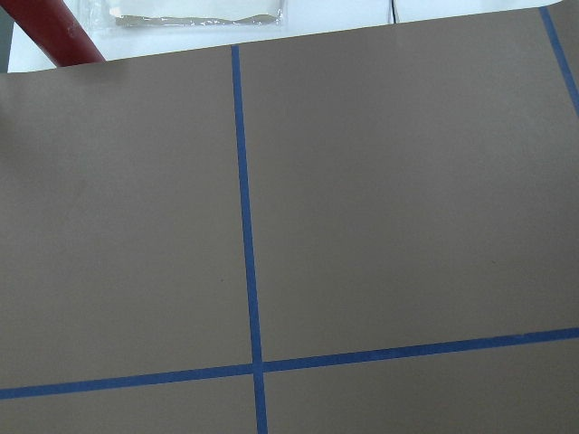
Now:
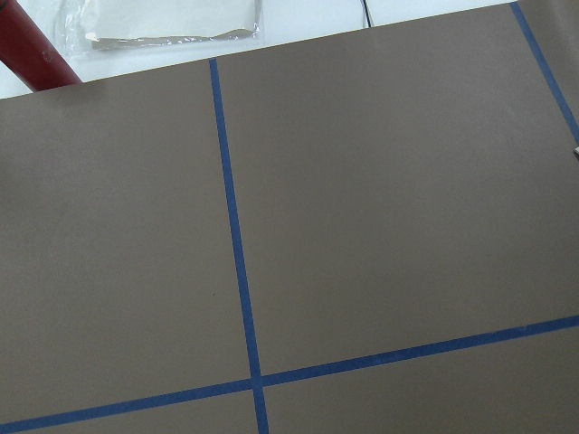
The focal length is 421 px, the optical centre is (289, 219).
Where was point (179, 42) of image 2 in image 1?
[202, 23]
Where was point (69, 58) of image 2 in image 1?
[92, 33]
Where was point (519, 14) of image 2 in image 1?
[548, 20]
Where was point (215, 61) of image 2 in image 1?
[237, 47]
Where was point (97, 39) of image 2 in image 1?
[121, 16]
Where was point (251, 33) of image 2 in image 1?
[274, 19]
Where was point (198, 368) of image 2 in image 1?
[202, 350]
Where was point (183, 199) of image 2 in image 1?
[197, 184]
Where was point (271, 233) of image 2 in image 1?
[281, 225]
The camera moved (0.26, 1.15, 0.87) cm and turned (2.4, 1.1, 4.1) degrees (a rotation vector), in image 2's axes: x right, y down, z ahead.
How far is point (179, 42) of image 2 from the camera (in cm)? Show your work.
In image 1: (202, 23)
Lens distortion: small
Without the rotation = (202, 23) rotated by (-2.4, -1.1, -4.1) degrees = (182, 50)
Parallax in y = 50 - 42 = 8 px, too small to triangulate
Depth by eye ~ 68.8 cm
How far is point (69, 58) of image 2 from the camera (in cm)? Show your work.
In image 1: (92, 33)
Lens distortion: small
Without the rotation = (92, 33) rotated by (-2.4, -1.1, -4.1) degrees = (73, 67)
Parallax in y = 67 - 58 = 9 px, too small to triangulate
Depth by eye ~ 68.8 cm
